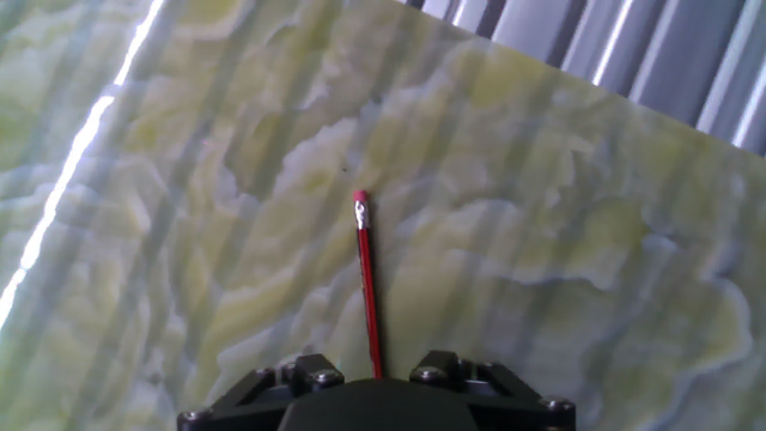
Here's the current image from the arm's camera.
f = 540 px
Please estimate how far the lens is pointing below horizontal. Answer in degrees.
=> 88 deg
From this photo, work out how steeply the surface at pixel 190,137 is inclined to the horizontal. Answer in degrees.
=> 0 deg
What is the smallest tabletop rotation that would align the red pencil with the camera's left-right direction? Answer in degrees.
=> 84 deg
